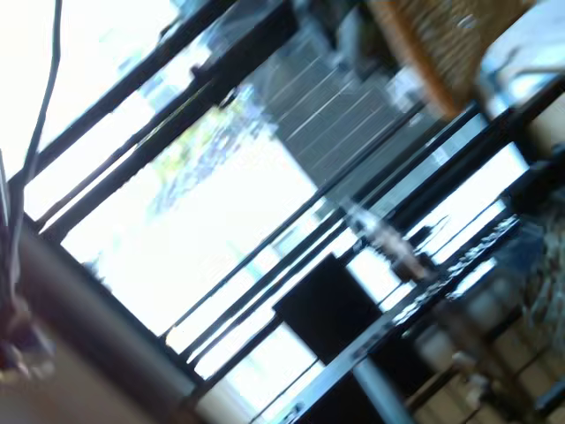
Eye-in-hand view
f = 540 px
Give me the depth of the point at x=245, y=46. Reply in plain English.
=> The estimated depth of the point at x=245, y=46 from the camera is 247.5 centimeters.
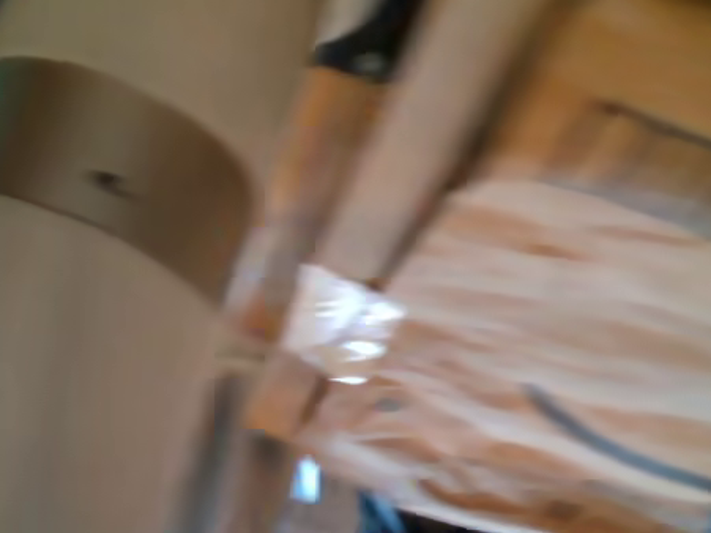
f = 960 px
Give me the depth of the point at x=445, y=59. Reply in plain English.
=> The estimated depth of the point at x=445, y=59 from the camera is 26.7 centimeters.
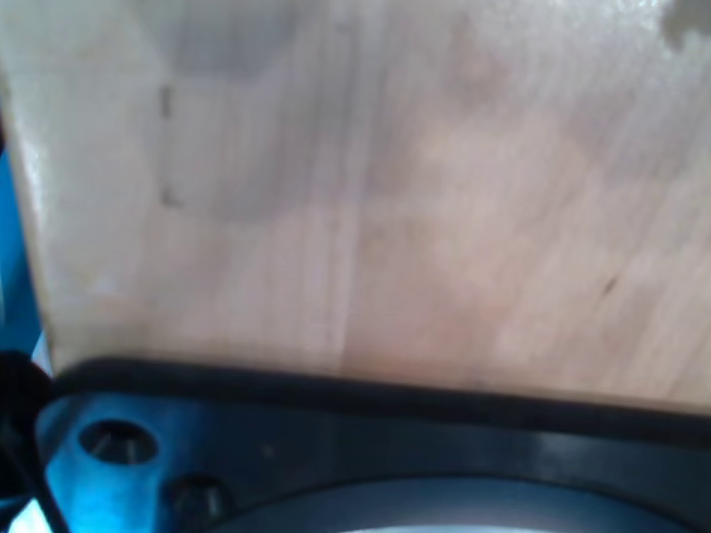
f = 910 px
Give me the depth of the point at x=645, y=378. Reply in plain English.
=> The estimated depth of the point at x=645, y=378 from the camera is 13.8 centimeters.
